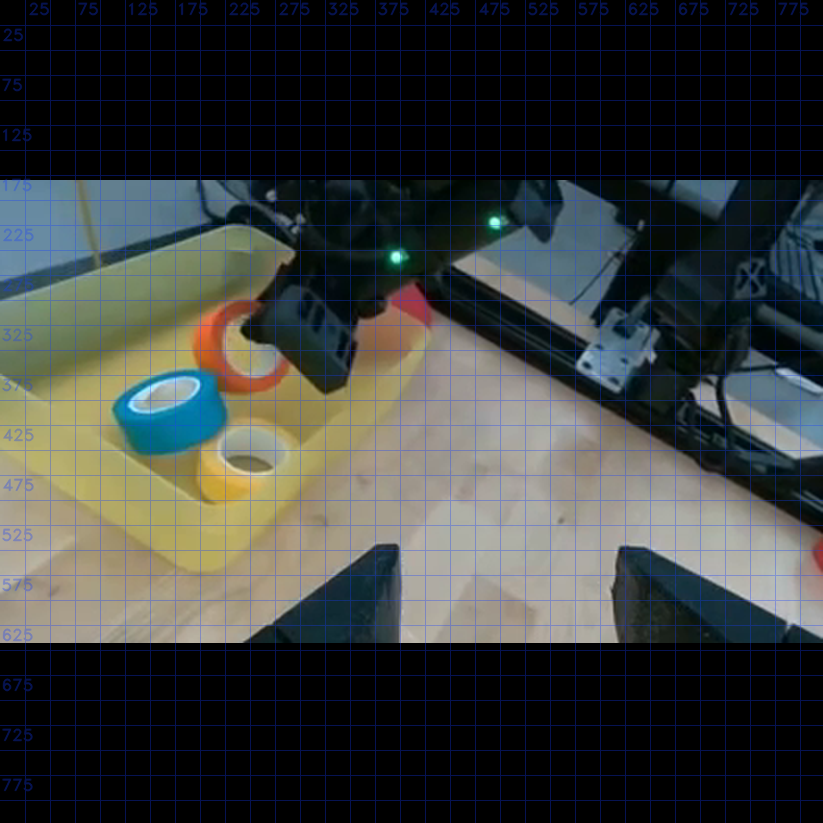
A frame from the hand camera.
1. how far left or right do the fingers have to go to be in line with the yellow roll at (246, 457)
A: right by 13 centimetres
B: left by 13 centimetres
B
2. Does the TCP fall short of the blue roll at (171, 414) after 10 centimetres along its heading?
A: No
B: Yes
B
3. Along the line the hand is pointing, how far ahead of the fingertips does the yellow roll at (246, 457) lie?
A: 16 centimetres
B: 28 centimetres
B
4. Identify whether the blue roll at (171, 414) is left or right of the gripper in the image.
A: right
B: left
B
